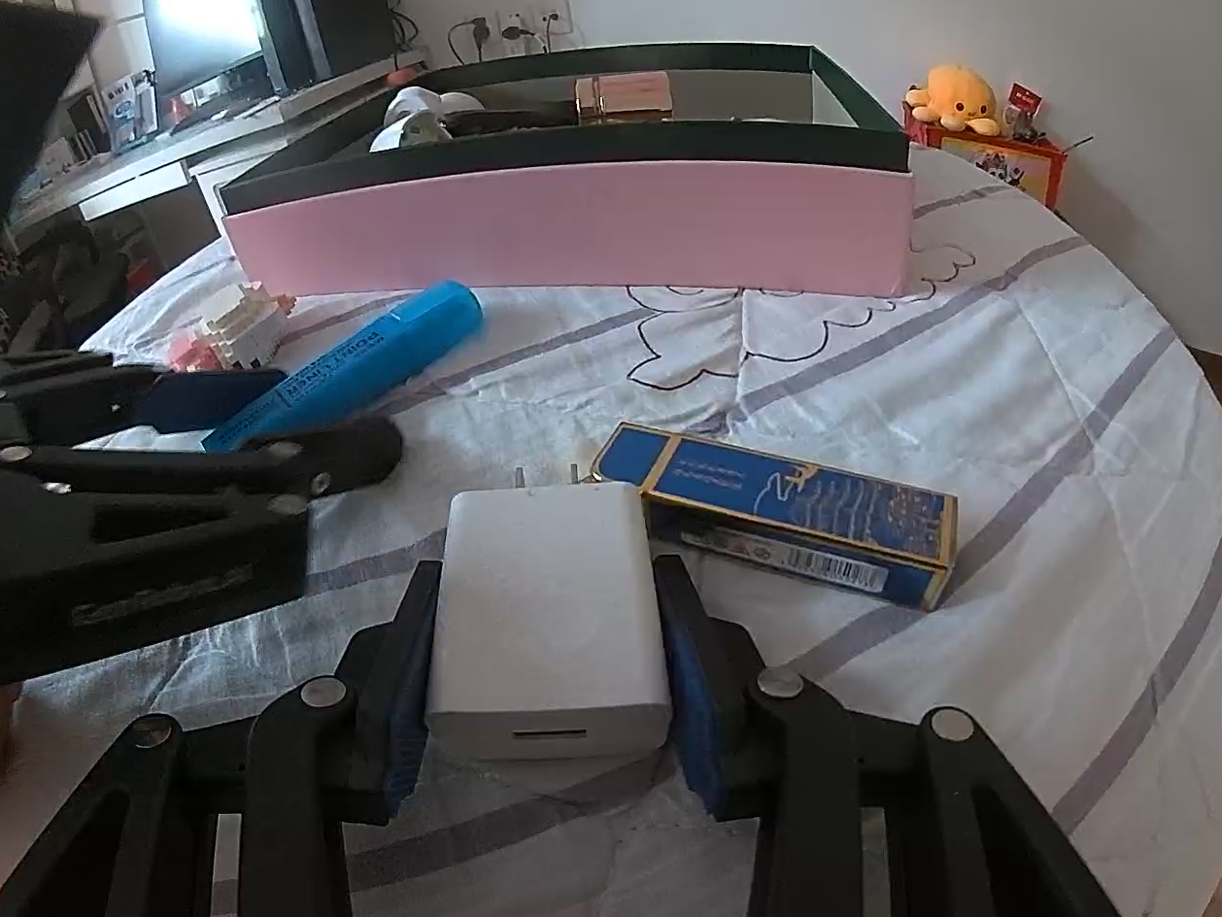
Looking at the gripper camera image, is the white charger narrower than 0.02 metres? Answer: no
If the robot picked up the monitor and carried it to the white charger, would that object end up farther from the camera or closer to it than where it started? Answer: closer
Please say which way the monitor must be moved horizontally for it to be centred in this photo. Answer: right
